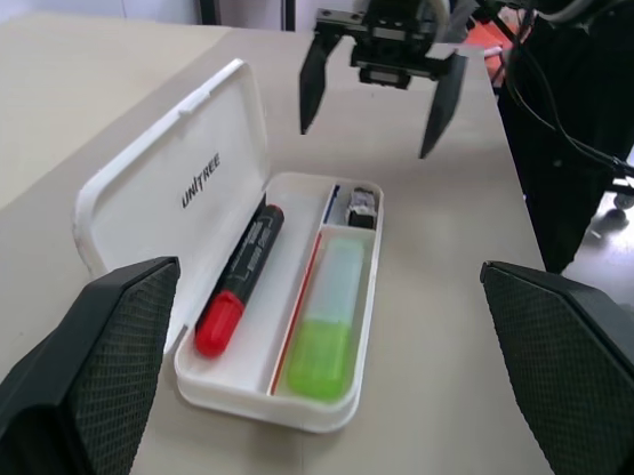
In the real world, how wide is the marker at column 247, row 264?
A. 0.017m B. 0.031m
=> A
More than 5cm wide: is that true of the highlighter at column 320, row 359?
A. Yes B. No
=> B
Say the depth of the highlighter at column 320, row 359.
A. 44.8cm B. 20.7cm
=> B
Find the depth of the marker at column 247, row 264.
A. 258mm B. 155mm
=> A
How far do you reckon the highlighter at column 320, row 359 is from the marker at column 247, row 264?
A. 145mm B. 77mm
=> B
